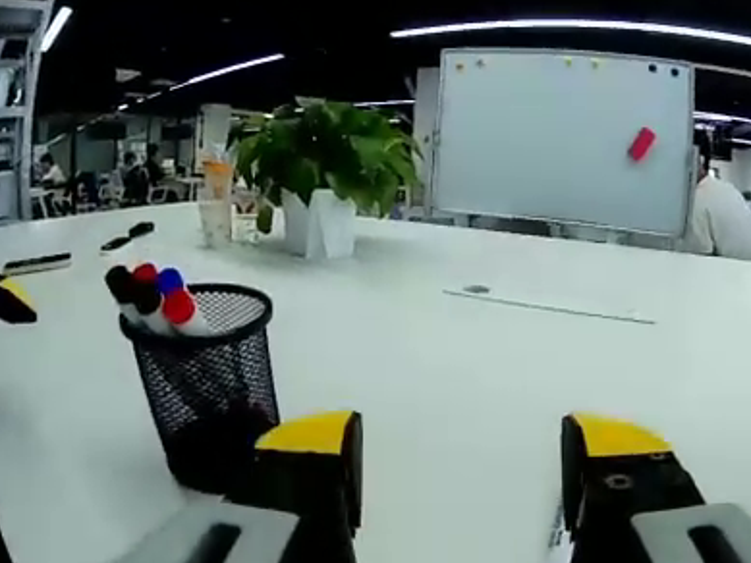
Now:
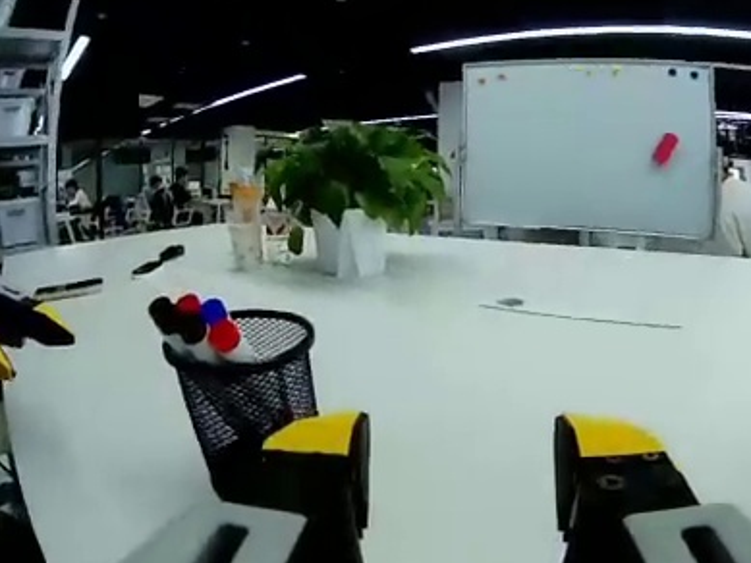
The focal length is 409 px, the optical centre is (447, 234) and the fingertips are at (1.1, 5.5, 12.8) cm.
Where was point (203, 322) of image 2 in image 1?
[158, 291]
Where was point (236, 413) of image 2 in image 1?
[190, 389]
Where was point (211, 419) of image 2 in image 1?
[165, 395]
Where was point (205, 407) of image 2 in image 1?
[160, 383]
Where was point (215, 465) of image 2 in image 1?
[171, 446]
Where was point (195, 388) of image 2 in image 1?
[151, 362]
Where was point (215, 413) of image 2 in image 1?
[169, 389]
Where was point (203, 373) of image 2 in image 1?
[158, 346]
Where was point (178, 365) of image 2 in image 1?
[134, 337]
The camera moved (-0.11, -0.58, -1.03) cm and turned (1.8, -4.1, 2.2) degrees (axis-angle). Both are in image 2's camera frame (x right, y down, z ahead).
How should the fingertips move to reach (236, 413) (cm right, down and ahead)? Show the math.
Match in image 1: (190, 389)
Lens distortion: too large to triangulate
Depth ~ 16.5 cm
Right of the camera ~ -10.2 cm
Down from the camera ~ 8.7 cm
Offset = (right, down, depth) - fingertips = (-10.2, 8.7, 16.5) - (1.1, 5.5, 12.8) = (-11.3, 3.2, 3.7) cm
If I closed now, would that point be between the fingertips? no
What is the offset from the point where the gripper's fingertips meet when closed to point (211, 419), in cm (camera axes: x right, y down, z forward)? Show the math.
Match in image 1: (165, 395)
Lens distortion: too large to triangulate
Depth ~ 16.5 cm
Right of the camera ~ -11.9 cm
Down from the camera ~ 9.3 cm
Offset = (right, down, depth) - fingertips = (-11.9, 9.3, 16.5) - (1.1, 5.5, 12.8) = (-13.0, 3.8, 3.7) cm
If I closed now, would that point be between the fingertips? no
